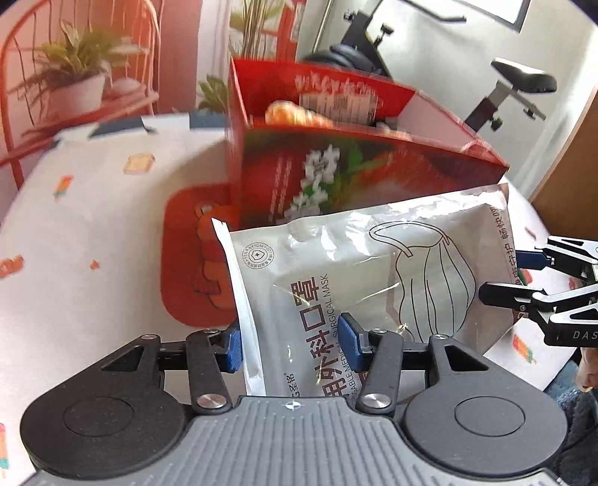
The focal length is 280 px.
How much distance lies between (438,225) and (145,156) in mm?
366

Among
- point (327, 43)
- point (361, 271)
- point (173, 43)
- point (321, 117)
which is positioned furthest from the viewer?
point (327, 43)

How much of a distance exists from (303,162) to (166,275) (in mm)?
150

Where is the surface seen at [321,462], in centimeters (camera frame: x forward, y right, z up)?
(4.1, 0.5, -3.9)

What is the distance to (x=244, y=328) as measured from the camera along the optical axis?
0.415ft

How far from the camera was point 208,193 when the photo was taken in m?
0.305

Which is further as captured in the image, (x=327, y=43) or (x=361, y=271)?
(x=327, y=43)

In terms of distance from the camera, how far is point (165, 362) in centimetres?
8.6

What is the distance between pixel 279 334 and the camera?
137mm

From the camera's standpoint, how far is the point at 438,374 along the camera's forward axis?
65mm

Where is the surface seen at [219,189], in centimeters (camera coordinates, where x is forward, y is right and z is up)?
(31.2, -8.7, 7.3)

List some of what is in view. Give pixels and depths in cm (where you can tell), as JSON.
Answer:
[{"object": "red strawberry box", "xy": [336, 179], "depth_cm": 22.0}, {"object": "red bear mat", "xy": [194, 261], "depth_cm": 24.3}, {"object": "white patterned tablecloth", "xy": [75, 243], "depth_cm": 22.5}, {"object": "exercise bike", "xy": [516, 86]}, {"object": "wooden panel", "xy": [568, 179]}, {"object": "white surgical mask pack", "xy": [374, 269], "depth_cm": 15.6}]

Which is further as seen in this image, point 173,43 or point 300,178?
point 173,43

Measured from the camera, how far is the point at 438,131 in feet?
1.132

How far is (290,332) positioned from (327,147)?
0.133 metres

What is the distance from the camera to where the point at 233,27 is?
1.896 ft

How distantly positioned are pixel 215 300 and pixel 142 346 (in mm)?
137

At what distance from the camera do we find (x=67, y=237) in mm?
226
